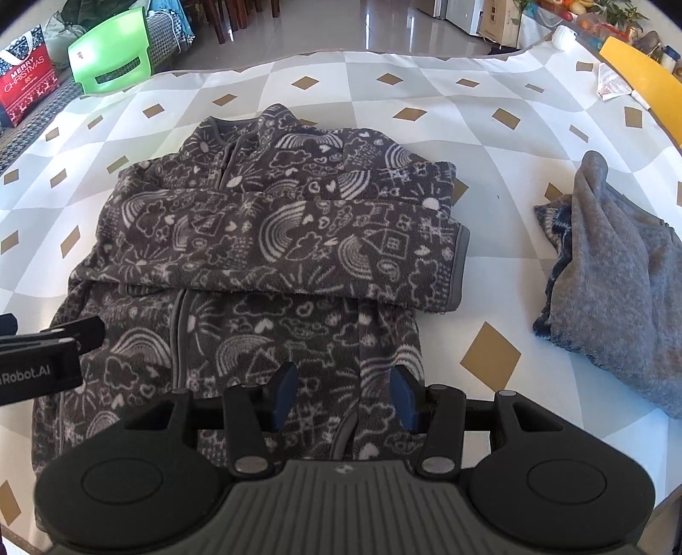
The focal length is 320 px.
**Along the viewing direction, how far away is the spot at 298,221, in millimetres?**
~291 millimetres

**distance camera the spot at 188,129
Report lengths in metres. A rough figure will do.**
~0.48 metres

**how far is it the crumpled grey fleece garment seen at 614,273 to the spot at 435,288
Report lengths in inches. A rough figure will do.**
~7 inches

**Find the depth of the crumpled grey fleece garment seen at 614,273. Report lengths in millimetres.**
~204 millimetres

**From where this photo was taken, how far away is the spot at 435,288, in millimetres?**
~228 millimetres

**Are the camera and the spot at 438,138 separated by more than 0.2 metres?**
yep

